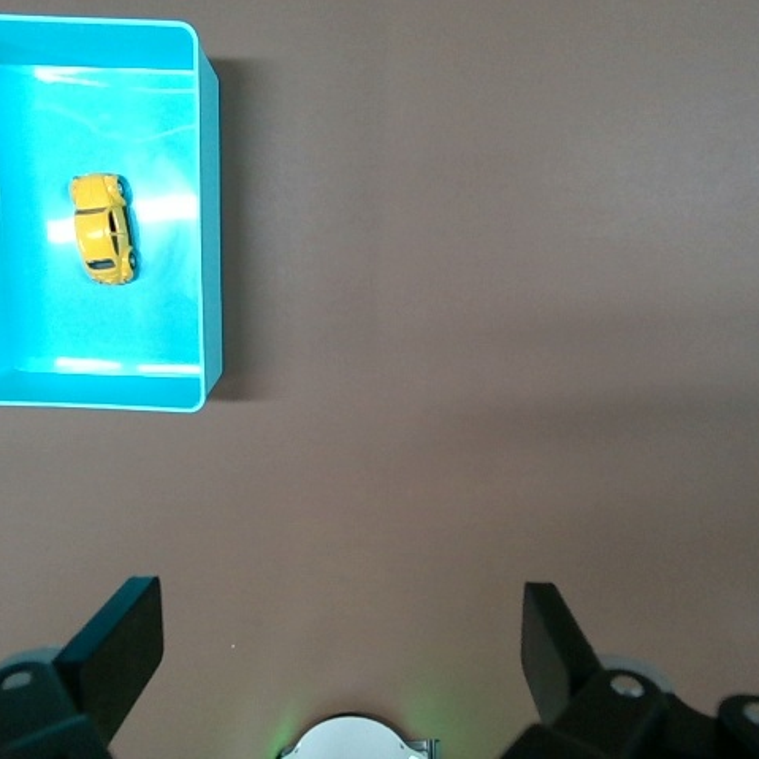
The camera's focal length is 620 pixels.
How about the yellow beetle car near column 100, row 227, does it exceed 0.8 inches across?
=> yes
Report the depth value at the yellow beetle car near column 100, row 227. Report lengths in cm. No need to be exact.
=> 58 centimeters
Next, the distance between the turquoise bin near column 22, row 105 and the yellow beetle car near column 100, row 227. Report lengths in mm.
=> 143 millimeters
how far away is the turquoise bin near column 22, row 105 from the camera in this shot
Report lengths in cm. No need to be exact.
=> 59 centimeters
